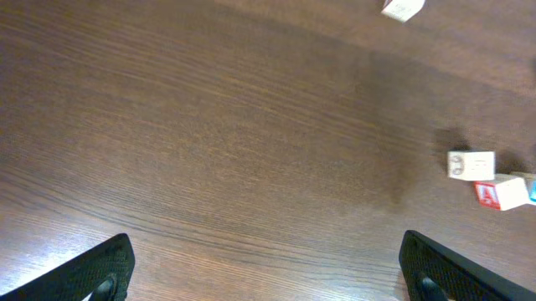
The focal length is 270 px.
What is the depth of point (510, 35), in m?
0.31
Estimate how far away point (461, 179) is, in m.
0.32
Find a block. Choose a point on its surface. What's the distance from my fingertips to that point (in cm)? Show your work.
Where the fingertips would meet: pixel (266, 247), depth ~ 9.5 cm
Block: pixel (471, 164), depth ~ 28.8 cm
Forward = object depth - fingertip depth = 28.8 - 9.5 = 19.3 cm
Right of the fingertips ~ 21.8 cm
Down from the fingertips ~ -2.0 cm
Distance = sqrt(forward**2 + right**2 + down**2) = sqrt(19.3**2 + 21.8**2 + (-2.0)**2) = 29.2 cm
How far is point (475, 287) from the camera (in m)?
0.06
